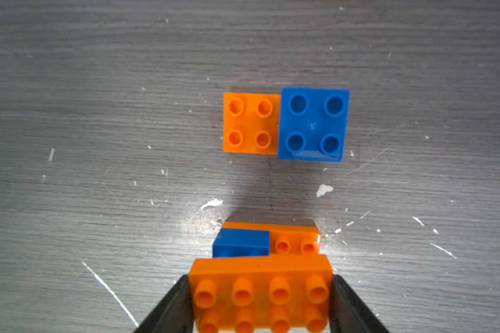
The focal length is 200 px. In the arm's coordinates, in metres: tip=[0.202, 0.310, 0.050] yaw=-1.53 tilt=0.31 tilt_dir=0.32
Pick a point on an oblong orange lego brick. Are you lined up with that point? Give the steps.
Oblong orange lego brick: at (259, 294)
Going straight down, the gripper lands at: (267, 284)
Error right in the picture ≈ -0.002 m
Error up in the picture ≈ 0.004 m
Picture right, in the arm's axes = (cos(yaw), sin(yaw)) = (cos(-1.53), sin(-1.53)) = (0.041, -0.999)
Picture up, in the arm's axes = (-sin(yaw), cos(yaw)) = (0.999, 0.041)
Move = error right · picture right + error up · picture up = -0.002 · (0.041, -0.999) + 0.004 · (0.999, 0.041) = (0.004, 0.002) m
Goal = tip + move = (0.202, 0.310) + (0.004, 0.002) = (0.206, 0.312) m
Length of the move = √(0.004² + 0.002²) = 0.004 m
Lined up (within 0.02 m)? 0.004 < 0.02, so yes
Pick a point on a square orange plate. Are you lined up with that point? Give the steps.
Square orange plate: at (251, 123)
Going straight down, the gripper lands at: (267, 284)
Error right in the picture ≈ -0.012 m
Error up in the picture ≈ 0.074 m
Picture right, in the arm's axes = (cos(yaw), sin(yaw)) = (cos(-1.53), sin(-1.53)) = (0.041, -0.999)
Picture up, in the arm's axes = (-sin(yaw), cos(yaw)) = (0.999, 0.041)
Move = error right · picture right + error up · picture up = -0.012 · (0.041, -0.999) + 0.074 · (0.999, 0.041) = (0.073, 0.015) m
Goal = tip + move = (0.202, 0.310) + (0.073, 0.015) = (0.275, 0.325) m
Length of the move = √(0.073² + 0.015²) = 0.075 m
Lined up (within 0.02 m)? 0.075 ≥ 0.02, so no
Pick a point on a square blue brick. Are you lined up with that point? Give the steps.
Square blue brick: at (313, 124)
Going straight down, the gripper lands at: (267, 284)
Error right in the picture ≈ 0.021 m
Error up in the picture ≈ 0.071 m
Picture right, in the arm's axes = (cos(yaw), sin(yaw)) = (cos(-1.53), sin(-1.53)) = (0.041, -0.999)
Picture up, in the arm's axes = (-sin(yaw), cos(yaw)) = (0.999, 0.041)
Move = error right · picture right + error up · picture up = 0.021 · (0.041, -0.999) + 0.071 · (0.999, 0.041) = (0.072, -0.018) m
Goal = tip + move = (0.202, 0.310) + (0.072, -0.018) = (0.274, 0.292) m
Length of the move = √(0.072² + (-0.018)²) = 0.074 m
Lined up (within 0.02 m)? 0.074 ≥ 0.02, so no
